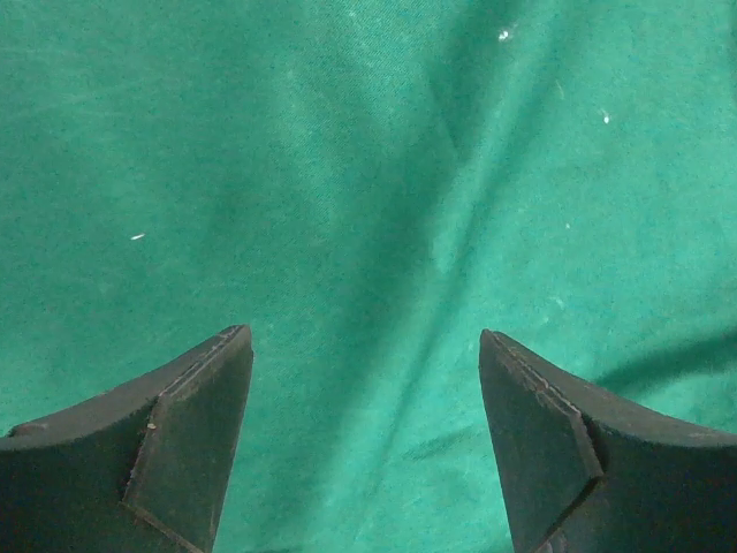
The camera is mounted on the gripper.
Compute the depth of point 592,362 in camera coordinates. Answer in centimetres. About 22.0 centimetres
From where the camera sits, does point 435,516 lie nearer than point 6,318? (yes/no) No
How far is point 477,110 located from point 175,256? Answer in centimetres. About 12.6 centimetres
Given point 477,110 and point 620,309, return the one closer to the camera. Point 477,110
